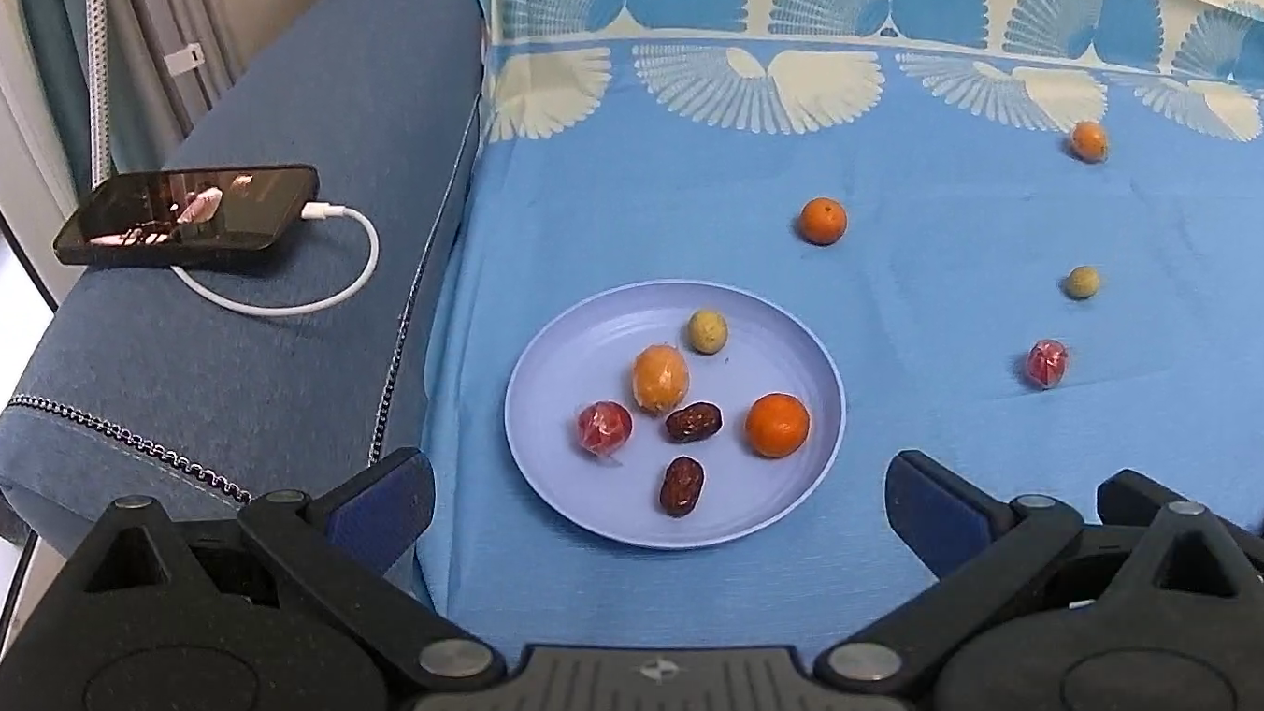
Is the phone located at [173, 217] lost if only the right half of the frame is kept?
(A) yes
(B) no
(A)
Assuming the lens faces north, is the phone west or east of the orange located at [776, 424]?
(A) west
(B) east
(A)
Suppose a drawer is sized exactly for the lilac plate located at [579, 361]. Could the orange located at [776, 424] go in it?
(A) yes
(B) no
(A)
